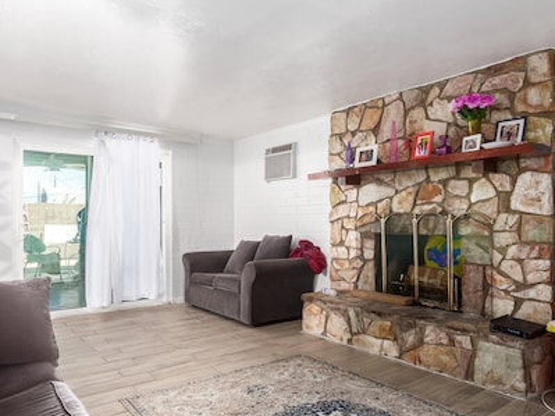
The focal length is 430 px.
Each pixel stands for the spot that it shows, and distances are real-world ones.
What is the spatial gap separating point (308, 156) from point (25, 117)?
10.3ft

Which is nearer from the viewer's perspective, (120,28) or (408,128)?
(120,28)

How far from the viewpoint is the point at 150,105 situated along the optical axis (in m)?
4.48

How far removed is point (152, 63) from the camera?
3.27 metres

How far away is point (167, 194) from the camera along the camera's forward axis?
592cm

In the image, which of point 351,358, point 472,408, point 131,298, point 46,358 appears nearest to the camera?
point 46,358

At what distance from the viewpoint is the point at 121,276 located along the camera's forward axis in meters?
5.37

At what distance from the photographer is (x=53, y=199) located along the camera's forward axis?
223 inches

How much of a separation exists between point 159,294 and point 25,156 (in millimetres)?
2441

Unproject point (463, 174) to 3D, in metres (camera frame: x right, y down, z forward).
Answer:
(1.51, -0.27, 3.56)

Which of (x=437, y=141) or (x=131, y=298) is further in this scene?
(x=131, y=298)

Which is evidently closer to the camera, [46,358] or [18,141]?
[46,358]

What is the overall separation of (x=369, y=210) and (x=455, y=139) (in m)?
1.09

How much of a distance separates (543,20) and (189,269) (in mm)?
4338

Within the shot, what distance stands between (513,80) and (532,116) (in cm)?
31

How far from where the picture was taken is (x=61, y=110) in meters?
4.76

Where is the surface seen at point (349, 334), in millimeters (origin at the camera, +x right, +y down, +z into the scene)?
(637, 1118, 3843)

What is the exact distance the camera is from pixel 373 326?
12.0 ft

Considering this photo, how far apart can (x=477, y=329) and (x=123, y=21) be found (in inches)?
120

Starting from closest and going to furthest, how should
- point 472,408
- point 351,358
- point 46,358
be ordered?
1. point 46,358
2. point 472,408
3. point 351,358

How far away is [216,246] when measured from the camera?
6.26 meters

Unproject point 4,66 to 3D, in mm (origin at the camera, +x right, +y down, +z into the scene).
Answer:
(-2140, -1114, 3335)

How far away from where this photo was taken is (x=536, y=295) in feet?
10.1
